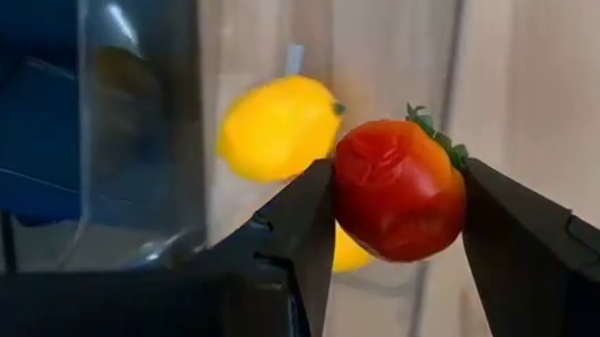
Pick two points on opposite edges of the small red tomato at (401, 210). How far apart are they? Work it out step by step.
True size ≈ 3.0 cm
Edge pixels: (399, 121), (403, 262)
Size in pixels = √((403 − 399)² + (262 − 121)²) = 141 px
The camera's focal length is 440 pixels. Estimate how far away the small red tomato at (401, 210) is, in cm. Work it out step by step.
Distance from the camera = focal length × true size / size in pixels = 440 × 3.0 / 141 = 9.4 cm
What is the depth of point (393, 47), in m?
0.235
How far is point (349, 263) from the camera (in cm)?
20.9
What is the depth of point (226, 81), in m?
0.279
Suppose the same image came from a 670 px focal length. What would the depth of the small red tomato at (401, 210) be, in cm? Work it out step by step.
Distance from the camera = focal length × true size / size in pixels = 670 × 3.0 / 141 = 14.3 cm
